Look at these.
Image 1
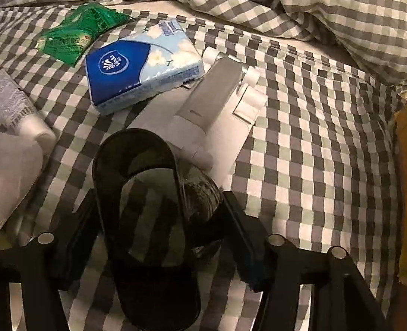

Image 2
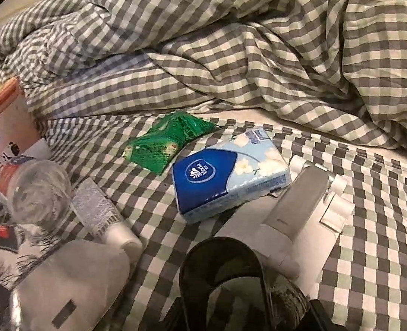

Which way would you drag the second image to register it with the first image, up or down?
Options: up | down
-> up
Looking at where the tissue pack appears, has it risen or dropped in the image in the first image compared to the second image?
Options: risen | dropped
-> risen
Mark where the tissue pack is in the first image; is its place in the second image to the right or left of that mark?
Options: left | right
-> right
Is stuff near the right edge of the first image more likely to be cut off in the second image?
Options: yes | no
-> yes
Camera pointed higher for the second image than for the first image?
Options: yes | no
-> yes
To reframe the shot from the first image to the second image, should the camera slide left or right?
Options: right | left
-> left
